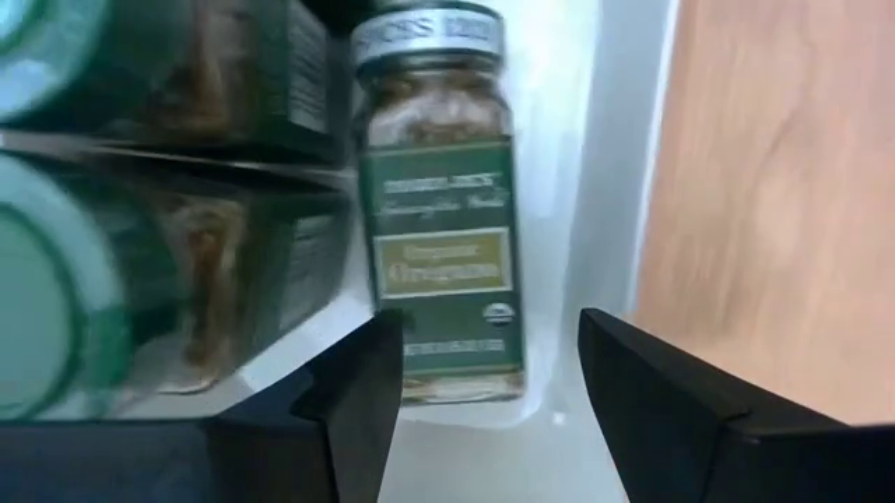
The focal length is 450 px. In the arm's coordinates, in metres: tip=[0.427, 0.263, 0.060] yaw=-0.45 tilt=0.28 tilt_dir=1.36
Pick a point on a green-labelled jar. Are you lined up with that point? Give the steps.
Green-labelled jar: at (441, 238)
Spot straight below the gripper: (492, 325)
Gap right in the picture ≈ -0.012 m
Gap up in the picture ≈ 0.023 m
Picture right, in the arm's axes = (cos(yaw), sin(yaw)) = (cos(-0.45), sin(-0.45)) = (0.900, -0.435)
Picture up, in the arm's axes = (-sin(yaw), cos(yaw)) = (0.435, 0.900)
Move = gap right × picture right + gap up × picture up = -0.012 × (0.900, -0.435) + 0.023 × (0.435, 0.900) = (-0.001, 0.026) m
Goal = tip + move = (0.427, 0.263) + (-0.001, 0.026) = (0.426, 0.289) m
Distance to move = √((-0.001)² + 0.026²) = 0.026 m
Lined up (within 0.02 m)? 0.026 ≥ 0.02, so no
